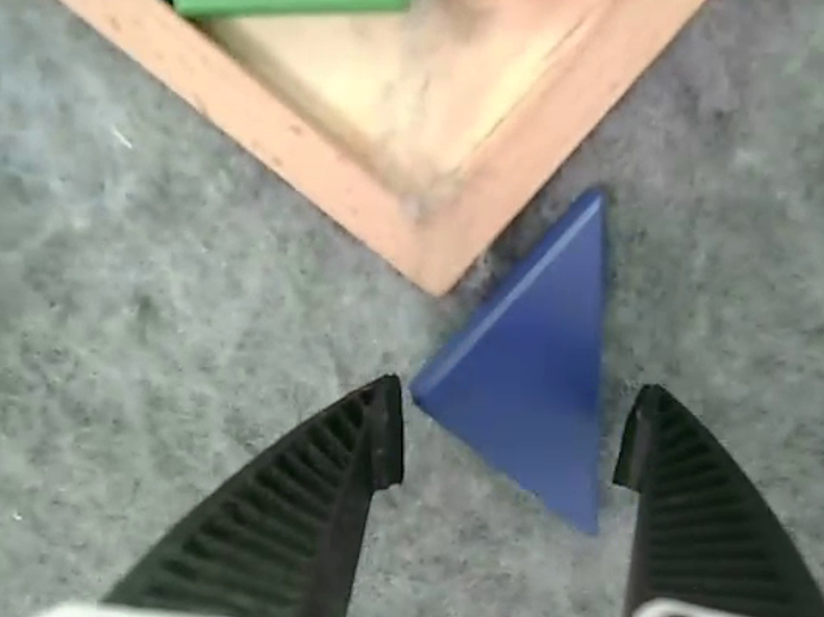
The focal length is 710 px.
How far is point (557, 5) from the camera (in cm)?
11.5
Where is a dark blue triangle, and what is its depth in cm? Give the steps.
Position in the image: (529, 370)
Edge pixels: (433, 357), (601, 361)
Size in the image = √((601 - 433)² + (361 - 357)²) = 168 px
Real size ≈ 2.8 cm
Distance = focal length × real size / size in the image = 710 × 2.8 / 168 = 11.8 cm
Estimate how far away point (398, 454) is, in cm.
11.8
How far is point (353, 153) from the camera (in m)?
0.121
